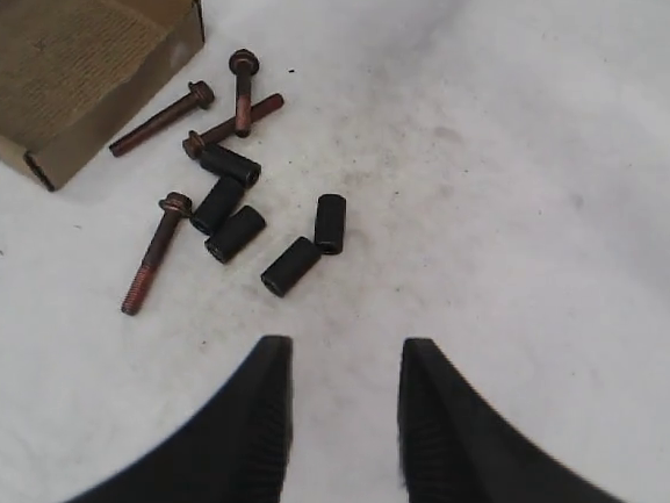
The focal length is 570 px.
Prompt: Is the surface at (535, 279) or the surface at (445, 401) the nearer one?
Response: The surface at (445, 401).

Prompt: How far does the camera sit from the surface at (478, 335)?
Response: ~12.7 in.

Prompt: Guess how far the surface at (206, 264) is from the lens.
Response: ~13.1 in.

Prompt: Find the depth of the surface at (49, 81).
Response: ~15.0 in.

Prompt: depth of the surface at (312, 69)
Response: ~15.7 in.

